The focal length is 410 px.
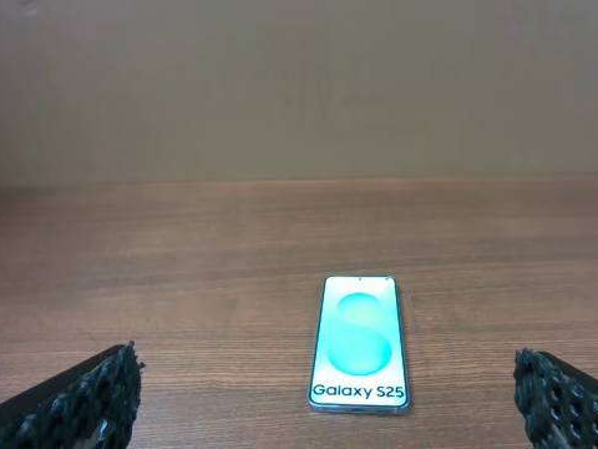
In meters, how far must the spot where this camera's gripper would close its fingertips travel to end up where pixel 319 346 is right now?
0.233

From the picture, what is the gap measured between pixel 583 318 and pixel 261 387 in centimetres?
28.1

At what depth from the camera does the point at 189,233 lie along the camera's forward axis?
501mm

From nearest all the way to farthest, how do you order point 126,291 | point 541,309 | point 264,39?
point 541,309, point 126,291, point 264,39

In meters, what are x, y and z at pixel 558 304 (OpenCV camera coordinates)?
(0.238, 0.074, 0.347)

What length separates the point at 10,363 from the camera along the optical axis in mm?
337

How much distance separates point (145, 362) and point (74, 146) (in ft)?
1.402

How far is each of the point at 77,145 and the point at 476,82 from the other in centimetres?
58.3

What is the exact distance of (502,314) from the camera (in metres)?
0.342

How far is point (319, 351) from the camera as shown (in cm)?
31.5

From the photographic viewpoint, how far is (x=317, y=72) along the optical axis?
551 millimetres

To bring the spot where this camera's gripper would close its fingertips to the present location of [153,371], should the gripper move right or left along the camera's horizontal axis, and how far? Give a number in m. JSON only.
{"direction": "left", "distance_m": 0.118}

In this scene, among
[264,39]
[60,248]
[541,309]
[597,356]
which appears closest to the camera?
[597,356]

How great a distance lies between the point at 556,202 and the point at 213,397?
0.490m

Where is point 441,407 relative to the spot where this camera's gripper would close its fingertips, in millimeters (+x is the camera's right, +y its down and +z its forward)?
(91, 93, 176)

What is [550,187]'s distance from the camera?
21.79 inches

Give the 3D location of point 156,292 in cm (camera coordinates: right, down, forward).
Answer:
(-13.7, 6.6, 40.5)

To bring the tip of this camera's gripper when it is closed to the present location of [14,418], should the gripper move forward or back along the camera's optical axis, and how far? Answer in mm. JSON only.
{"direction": "back", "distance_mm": 30}

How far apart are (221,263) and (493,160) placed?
0.436 meters

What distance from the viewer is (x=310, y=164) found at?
24.31 inches

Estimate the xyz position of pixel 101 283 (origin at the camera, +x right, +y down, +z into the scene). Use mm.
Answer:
(-197, 59, 423)

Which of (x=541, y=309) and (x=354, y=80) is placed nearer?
(x=541, y=309)

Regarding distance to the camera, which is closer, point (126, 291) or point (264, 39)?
point (126, 291)

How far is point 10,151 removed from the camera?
63.6 cm

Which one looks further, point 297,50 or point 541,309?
point 297,50

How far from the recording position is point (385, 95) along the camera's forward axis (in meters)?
0.559

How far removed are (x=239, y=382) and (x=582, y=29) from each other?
594mm
